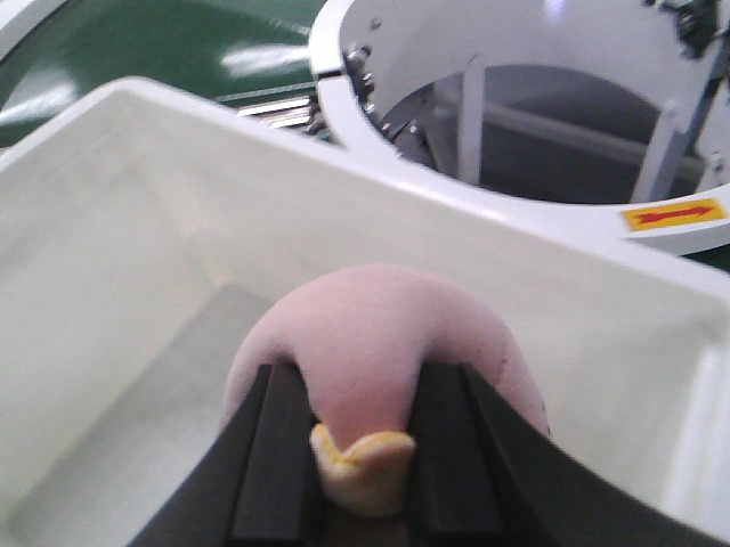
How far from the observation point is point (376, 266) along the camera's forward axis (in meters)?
0.122

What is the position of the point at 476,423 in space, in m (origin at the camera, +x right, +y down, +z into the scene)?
(0.017, 0.026, 0.088)

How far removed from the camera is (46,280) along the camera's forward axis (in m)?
0.367

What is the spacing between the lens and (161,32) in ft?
3.007

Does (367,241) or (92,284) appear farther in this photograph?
(92,284)

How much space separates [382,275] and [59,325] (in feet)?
1.135

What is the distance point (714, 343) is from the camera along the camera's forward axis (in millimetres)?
216

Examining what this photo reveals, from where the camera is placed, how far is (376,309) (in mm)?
108

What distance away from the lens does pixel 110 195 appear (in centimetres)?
38.5

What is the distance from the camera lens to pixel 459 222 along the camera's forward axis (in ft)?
0.797

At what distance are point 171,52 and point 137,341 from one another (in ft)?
1.925

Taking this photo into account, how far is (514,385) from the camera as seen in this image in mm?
116

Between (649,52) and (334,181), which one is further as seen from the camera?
(649,52)

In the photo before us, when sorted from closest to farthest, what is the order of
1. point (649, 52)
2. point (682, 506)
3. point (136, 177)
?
point (682, 506) < point (136, 177) < point (649, 52)

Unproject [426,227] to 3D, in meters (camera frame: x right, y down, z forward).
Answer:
(0.028, -0.014, 0.260)

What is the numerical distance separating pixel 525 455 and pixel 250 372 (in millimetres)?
58

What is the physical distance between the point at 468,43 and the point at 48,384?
2.565 ft

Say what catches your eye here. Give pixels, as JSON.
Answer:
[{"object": "white round housing", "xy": [514, 148]}]
